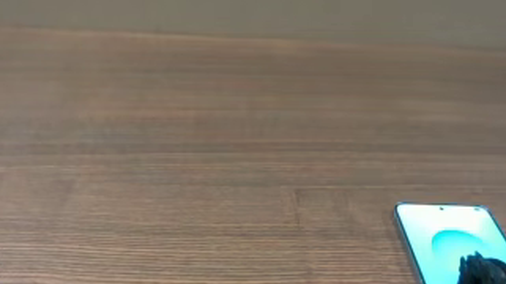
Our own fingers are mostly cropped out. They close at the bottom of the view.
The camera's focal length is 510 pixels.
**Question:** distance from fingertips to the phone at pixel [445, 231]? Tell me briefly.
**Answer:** It measures 11.2 inches.

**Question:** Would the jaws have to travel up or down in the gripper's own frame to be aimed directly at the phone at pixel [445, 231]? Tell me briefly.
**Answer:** It's down.

